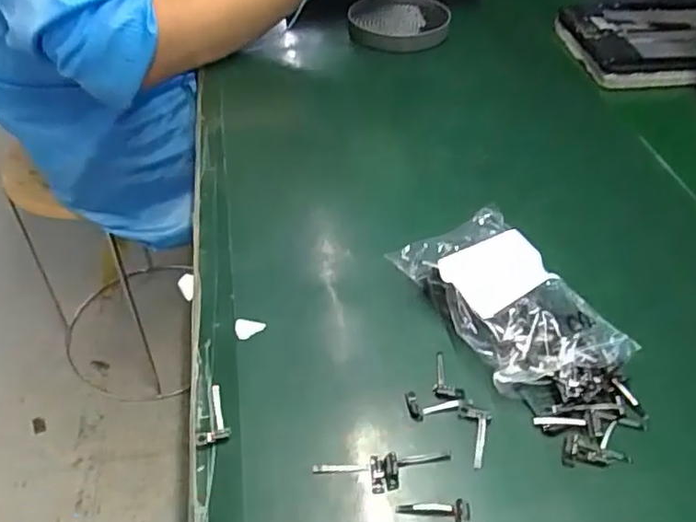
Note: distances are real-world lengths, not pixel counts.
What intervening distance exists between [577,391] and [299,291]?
18.1cm

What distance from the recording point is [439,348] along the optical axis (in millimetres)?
377

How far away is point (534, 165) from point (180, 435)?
2.700ft

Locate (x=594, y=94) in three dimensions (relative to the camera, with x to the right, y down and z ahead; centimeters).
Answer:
(26.3, -17.8, 65.9)

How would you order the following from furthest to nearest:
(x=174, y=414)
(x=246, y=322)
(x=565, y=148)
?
1. (x=174, y=414)
2. (x=565, y=148)
3. (x=246, y=322)

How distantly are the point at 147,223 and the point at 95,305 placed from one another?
571mm

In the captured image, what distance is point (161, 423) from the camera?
3.876 feet

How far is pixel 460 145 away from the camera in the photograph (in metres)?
0.67

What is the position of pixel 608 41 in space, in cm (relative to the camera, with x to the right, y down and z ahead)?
(28.1, -23.6, 66.8)

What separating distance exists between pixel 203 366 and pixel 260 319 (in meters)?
0.05

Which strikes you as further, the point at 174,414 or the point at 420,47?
the point at 174,414

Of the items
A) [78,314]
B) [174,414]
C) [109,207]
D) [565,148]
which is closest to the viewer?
[565,148]

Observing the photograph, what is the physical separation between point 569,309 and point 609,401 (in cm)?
5.8

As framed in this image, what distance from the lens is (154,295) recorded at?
145.2 centimetres

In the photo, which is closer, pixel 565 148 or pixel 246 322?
pixel 246 322

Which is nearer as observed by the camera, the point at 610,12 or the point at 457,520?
the point at 457,520

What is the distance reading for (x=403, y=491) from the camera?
31.0 cm

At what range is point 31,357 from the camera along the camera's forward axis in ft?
4.32

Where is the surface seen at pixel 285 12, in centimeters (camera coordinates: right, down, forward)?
(-6.7, -27.0, 68.4)

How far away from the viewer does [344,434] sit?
0.33 meters

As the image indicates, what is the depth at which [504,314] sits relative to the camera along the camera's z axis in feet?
1.22

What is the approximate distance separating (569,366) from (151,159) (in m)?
0.65

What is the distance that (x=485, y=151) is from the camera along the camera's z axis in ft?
2.15
